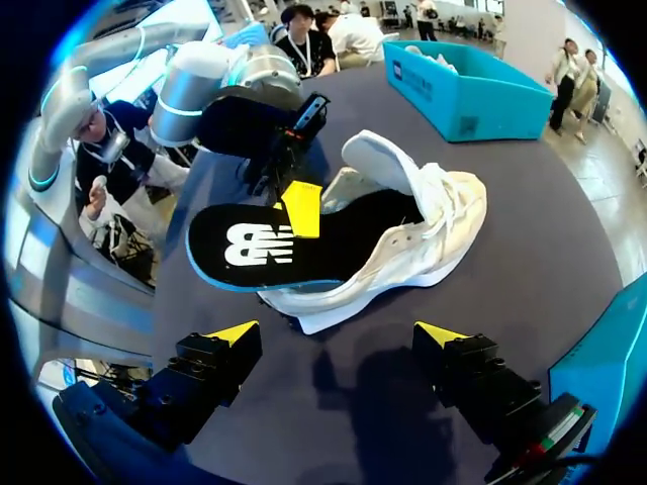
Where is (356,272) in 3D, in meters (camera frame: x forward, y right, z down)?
(0.163, 0.014, 0.018)

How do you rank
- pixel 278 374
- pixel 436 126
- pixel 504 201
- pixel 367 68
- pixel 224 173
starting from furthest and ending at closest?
pixel 367 68 → pixel 224 173 → pixel 436 126 → pixel 504 201 → pixel 278 374

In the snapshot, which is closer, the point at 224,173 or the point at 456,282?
the point at 456,282

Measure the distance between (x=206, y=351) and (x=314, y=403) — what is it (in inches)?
7.33

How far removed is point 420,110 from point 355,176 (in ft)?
1.19

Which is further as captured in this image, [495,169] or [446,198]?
[495,169]

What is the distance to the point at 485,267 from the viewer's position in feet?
0.72

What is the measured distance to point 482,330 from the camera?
190 mm

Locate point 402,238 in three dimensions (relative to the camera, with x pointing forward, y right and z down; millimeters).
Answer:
(150, 47, -7)

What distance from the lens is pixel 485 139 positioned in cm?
31.1

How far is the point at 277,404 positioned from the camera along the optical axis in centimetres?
19.9

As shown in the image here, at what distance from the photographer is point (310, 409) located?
192 millimetres

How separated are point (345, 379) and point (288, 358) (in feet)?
0.24

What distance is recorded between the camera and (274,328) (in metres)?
0.24

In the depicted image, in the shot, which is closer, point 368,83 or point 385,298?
point 385,298

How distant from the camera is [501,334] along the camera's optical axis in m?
0.18

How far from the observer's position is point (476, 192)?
0.20 meters

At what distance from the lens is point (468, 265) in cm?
22.8

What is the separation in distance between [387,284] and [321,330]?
0.10m

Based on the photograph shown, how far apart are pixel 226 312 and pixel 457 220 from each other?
31.3 cm

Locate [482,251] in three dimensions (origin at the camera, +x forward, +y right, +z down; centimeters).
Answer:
(23.0, 18.8, 0.3)

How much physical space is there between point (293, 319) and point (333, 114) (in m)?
0.45

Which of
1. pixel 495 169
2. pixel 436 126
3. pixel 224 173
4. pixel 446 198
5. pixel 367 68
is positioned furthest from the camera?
pixel 367 68
